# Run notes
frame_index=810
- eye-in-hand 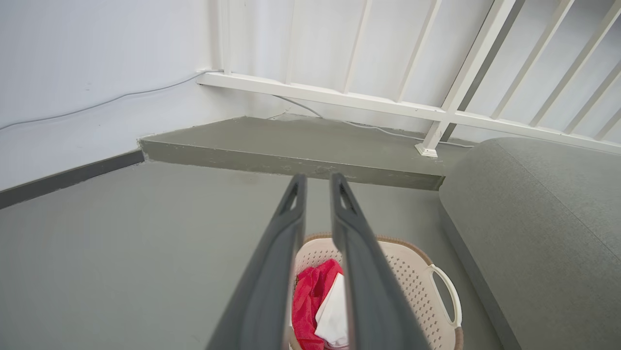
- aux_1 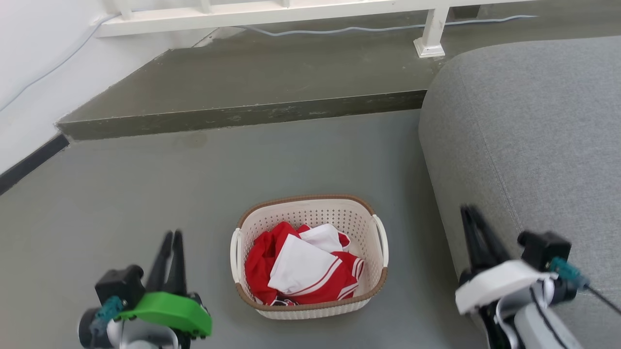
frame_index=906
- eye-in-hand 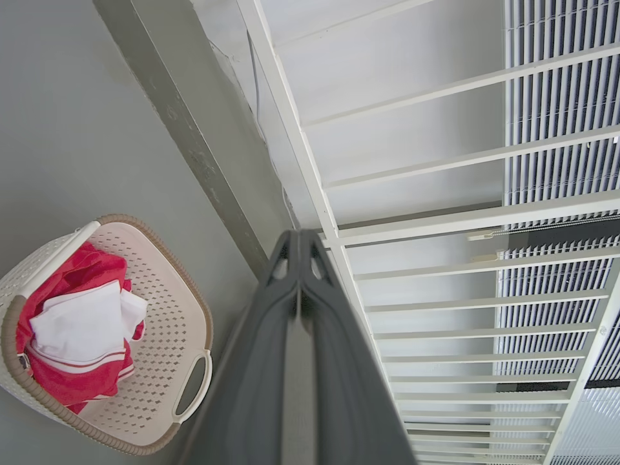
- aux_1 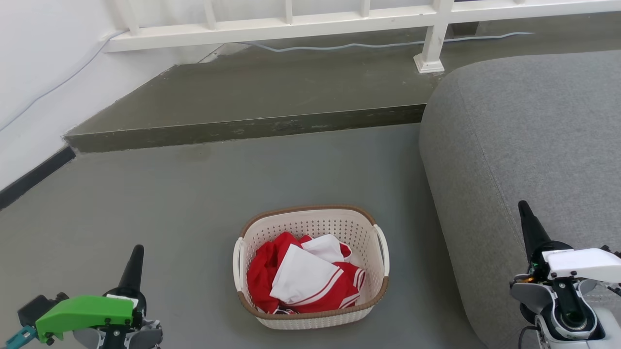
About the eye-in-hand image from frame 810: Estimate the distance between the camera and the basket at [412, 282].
about 47.6 centimeters
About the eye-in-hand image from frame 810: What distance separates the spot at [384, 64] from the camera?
about 95.0 centimeters
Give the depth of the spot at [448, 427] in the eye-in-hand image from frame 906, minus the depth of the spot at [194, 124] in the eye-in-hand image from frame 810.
79.3 centimeters
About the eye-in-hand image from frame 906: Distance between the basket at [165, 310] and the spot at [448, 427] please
about 164.2 centimeters
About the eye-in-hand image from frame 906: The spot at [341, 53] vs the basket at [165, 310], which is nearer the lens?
the basket at [165, 310]
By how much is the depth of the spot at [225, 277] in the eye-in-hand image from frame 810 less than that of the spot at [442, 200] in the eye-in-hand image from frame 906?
62.2 centimeters
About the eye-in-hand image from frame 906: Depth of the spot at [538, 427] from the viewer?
about 140.3 centimeters
